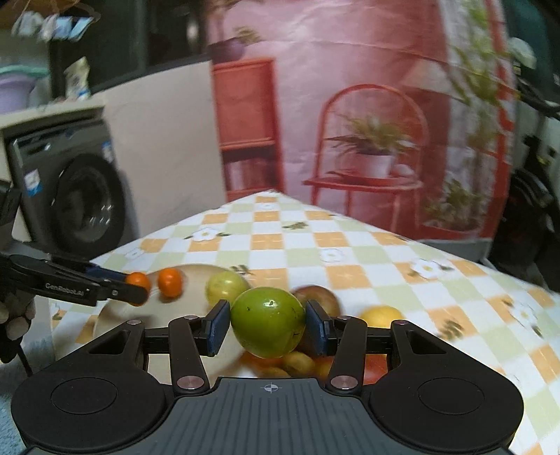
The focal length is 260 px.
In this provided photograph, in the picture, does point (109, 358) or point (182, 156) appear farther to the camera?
point (182, 156)

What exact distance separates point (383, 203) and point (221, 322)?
914mm

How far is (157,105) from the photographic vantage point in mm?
1023

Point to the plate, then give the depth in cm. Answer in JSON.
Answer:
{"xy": [116, 315], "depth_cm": 27.8}

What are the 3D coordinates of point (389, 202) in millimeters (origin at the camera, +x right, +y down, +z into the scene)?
(449, -156, 890)

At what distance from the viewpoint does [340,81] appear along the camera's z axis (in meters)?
0.698

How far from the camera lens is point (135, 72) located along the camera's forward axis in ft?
3.350

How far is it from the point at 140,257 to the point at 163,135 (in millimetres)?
894

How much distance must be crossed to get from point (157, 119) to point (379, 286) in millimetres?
1185

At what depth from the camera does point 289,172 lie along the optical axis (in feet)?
2.827

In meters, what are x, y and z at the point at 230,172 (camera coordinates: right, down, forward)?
(-0.128, -0.245, 0.867)

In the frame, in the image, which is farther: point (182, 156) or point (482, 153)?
point (182, 156)

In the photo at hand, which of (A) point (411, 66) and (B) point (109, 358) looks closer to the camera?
(B) point (109, 358)

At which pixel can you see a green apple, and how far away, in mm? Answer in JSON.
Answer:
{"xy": [267, 327], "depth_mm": 132}

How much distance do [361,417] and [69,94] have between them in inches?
65.90

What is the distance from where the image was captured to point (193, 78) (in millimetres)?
962

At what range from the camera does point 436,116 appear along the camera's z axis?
0.712 metres

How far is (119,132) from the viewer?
3.526ft

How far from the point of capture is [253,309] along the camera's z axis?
136 mm
